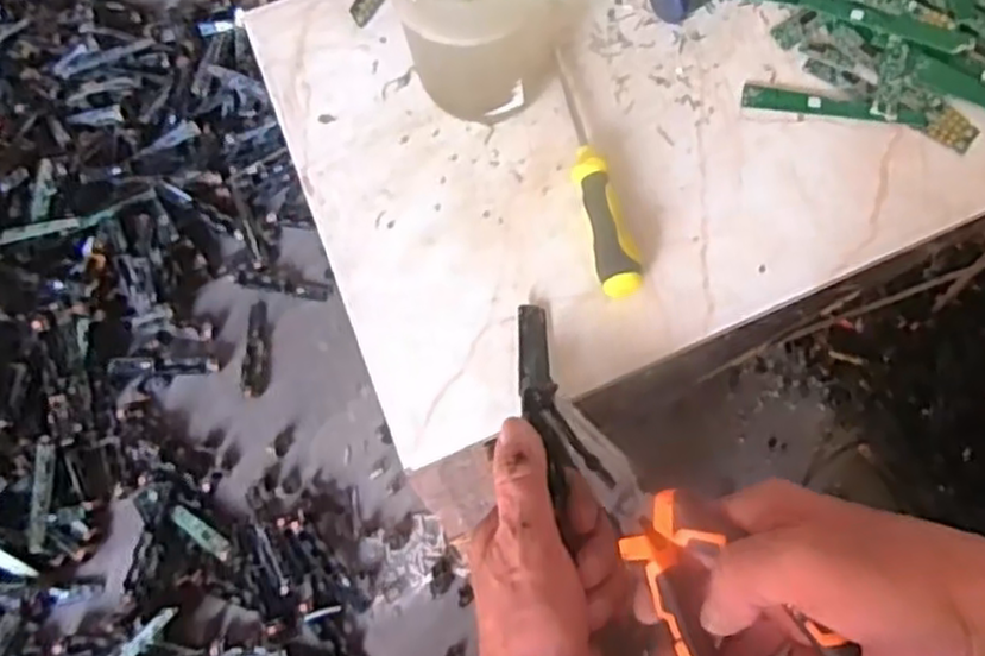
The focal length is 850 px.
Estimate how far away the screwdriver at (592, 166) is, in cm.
45.4
